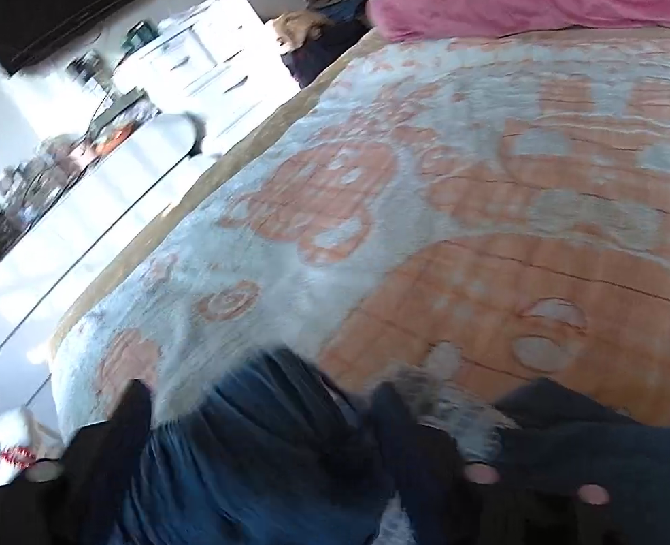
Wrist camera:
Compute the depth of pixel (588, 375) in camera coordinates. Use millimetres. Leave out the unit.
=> 192
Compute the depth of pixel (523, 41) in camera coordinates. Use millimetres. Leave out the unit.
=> 498
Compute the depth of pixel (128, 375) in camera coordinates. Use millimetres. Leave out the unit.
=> 383
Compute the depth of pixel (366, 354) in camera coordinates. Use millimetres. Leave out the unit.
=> 277
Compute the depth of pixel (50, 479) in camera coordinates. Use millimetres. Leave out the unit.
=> 64
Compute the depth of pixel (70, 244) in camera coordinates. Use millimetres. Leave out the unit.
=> 1158
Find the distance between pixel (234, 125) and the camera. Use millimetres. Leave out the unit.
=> 1465
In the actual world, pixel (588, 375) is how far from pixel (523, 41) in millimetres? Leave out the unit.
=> 513
